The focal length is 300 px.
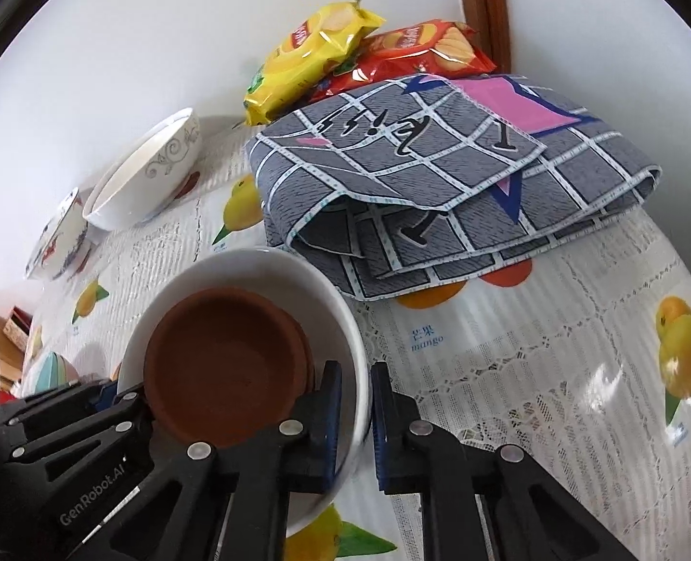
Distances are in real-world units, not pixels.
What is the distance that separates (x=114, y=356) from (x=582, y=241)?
375mm

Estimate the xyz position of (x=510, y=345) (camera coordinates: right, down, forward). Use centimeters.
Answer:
(8.1, 3.1, 12.7)

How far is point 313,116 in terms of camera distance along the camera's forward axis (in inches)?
8.41

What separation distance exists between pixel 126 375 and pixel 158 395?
3.1 centimetres

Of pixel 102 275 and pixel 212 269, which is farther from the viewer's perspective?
pixel 102 275

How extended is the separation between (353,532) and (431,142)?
0.757 ft

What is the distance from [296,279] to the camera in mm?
119

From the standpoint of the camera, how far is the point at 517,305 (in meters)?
0.136

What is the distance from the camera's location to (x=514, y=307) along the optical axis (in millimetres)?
136

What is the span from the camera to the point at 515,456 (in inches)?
2.27

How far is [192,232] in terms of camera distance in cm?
25.2

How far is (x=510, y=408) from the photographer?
11.2 cm

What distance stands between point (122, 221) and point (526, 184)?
15.27 inches

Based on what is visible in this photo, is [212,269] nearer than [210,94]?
Yes

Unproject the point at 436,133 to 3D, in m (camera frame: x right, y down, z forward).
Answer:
(0.062, -0.103, 0.182)

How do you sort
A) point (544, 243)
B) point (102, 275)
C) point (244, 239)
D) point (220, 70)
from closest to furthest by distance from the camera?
point (544, 243), point (244, 239), point (102, 275), point (220, 70)

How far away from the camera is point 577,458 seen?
0.285 ft

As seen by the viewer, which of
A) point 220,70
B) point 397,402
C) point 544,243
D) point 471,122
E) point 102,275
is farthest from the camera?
point 220,70

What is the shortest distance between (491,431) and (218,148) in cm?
41.4

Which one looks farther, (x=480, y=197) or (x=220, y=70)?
(x=220, y=70)

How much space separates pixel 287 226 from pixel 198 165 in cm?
31.2

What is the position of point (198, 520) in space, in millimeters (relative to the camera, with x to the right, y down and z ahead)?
(-33, 51, 42)

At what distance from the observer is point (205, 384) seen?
116 mm
